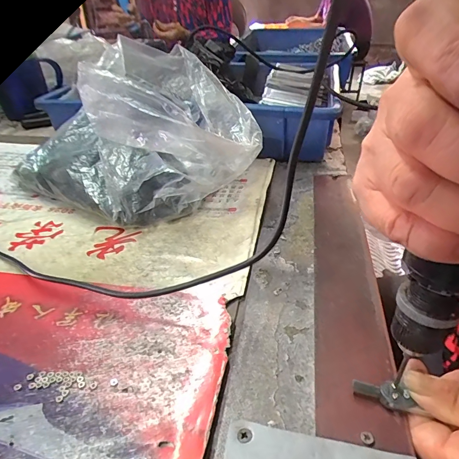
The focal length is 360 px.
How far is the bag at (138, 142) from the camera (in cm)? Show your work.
Edge pixels: (184, 48), (86, 210)
Physical size ≈ 22.6 cm
Size in the image = sqrt((184 - 86)^2 + (210 - 48)^2) = 189 px
Distance from the camera = focal length * physical size / size in the image = 360 * 22.6 / 189 = 43.0 cm
